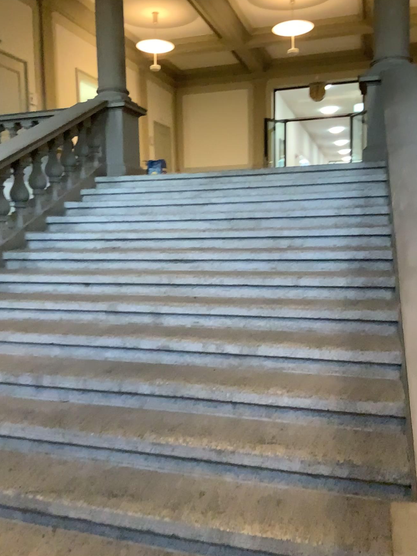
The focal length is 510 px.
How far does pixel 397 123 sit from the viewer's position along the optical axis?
3.51 meters

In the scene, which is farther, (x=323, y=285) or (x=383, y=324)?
(x=323, y=285)

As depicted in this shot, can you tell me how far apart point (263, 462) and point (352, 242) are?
215 cm

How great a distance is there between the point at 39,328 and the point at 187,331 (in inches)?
40.7

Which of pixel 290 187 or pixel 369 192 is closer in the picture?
pixel 369 192

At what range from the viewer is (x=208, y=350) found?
300cm

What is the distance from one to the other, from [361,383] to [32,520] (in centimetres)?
165

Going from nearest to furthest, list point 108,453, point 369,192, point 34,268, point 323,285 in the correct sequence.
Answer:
point 108,453
point 323,285
point 34,268
point 369,192

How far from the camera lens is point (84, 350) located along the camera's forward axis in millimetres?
3171

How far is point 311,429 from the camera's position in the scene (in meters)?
2.36

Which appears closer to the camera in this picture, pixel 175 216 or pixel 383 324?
pixel 383 324

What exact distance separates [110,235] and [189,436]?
2.66 meters

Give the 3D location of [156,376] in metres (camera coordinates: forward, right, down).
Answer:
(2.86, -0.29, 0.55)

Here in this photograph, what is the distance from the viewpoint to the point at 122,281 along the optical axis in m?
3.85

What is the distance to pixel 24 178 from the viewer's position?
477 centimetres

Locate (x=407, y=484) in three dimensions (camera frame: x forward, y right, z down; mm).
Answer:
(2030, 777, 806)

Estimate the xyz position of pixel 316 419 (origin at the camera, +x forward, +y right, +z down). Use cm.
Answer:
(242, 51, 66)

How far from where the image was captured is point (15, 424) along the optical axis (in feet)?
8.62

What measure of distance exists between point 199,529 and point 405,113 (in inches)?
115

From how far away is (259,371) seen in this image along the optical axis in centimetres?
277

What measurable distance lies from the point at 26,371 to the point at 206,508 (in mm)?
1490

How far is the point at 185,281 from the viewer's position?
3703 mm

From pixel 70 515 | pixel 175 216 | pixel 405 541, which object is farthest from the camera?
pixel 175 216
